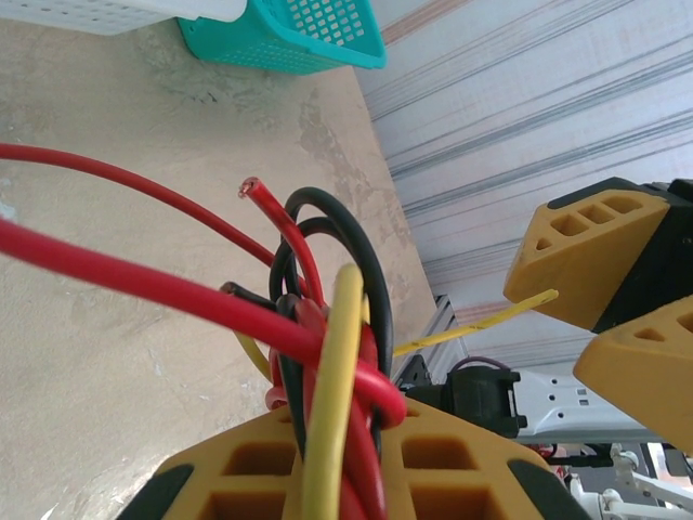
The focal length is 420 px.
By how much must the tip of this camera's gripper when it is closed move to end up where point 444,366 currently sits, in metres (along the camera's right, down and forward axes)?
(0.173, 0.151, 0.621)

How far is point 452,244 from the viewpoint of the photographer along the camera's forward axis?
78.1 cm

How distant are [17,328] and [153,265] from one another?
93mm

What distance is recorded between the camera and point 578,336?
2.389 ft

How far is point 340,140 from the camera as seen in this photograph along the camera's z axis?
0.596m

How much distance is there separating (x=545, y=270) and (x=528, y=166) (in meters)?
0.613

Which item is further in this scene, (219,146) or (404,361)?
(404,361)

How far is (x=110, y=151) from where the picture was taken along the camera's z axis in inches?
11.64

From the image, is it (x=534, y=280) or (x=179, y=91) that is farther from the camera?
(x=179, y=91)

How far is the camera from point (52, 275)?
9.66 inches

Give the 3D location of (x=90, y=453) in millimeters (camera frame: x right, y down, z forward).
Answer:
(-145, 113, 240)

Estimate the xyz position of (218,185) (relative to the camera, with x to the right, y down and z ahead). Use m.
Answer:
(-0.110, -0.064, 0.375)

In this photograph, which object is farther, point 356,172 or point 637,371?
point 356,172

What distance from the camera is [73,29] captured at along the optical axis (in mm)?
293

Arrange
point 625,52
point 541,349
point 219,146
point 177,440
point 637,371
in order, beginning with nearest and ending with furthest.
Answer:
point 637,371 < point 177,440 < point 219,146 < point 625,52 < point 541,349

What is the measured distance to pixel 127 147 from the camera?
0.307m

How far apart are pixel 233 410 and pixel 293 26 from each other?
46.5 centimetres

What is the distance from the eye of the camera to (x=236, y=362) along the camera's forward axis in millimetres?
345

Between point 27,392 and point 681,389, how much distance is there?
0.921 feet

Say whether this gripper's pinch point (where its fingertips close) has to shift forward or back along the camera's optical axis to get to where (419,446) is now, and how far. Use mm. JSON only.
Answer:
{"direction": "back", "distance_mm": 22}

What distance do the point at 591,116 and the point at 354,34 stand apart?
1.260 feet

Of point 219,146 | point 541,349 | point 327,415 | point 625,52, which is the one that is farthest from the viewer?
point 541,349

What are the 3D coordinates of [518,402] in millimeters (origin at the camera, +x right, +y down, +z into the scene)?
(190, 157, 453)

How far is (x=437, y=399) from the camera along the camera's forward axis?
50.4 centimetres

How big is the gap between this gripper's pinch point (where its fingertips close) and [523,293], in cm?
8.5

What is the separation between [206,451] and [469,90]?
28.93 inches

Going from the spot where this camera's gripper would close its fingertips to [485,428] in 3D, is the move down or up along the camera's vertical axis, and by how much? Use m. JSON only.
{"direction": "down", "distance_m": 0.148}
